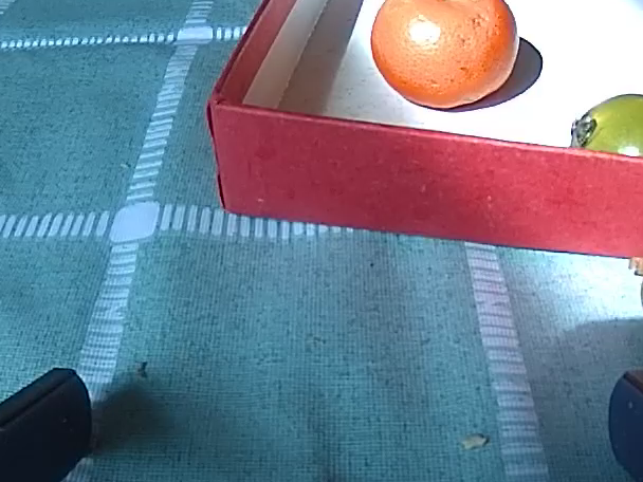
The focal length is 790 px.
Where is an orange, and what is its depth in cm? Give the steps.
Pixel: (445, 42)
Endpoints: (370, 41), (517, 41)
Span in pixels = 517 − 370 = 147 px
Physical span ≈ 4.3 cm
Depth = focal length × physical span / span in pixels = 790 × 4.3 / 147 = 23.1 cm
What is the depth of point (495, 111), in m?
0.24
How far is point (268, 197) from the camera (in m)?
0.20
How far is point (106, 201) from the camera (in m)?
0.21
